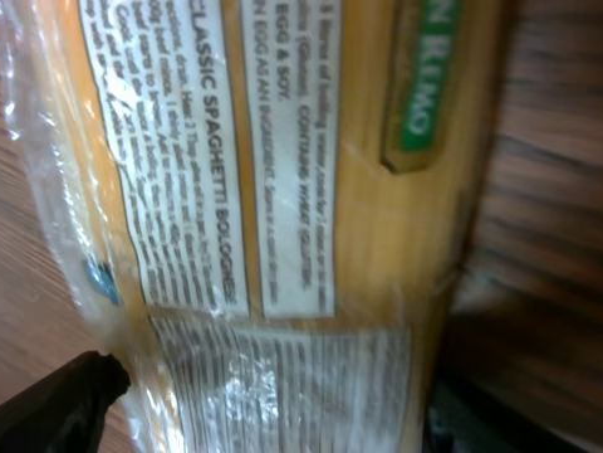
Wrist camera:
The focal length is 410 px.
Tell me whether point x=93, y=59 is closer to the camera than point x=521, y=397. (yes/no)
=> yes
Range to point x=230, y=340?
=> 83 mm
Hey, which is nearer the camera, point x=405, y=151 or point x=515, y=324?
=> point x=405, y=151
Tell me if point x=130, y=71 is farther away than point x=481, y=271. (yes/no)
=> no
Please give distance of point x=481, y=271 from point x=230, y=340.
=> 52 mm
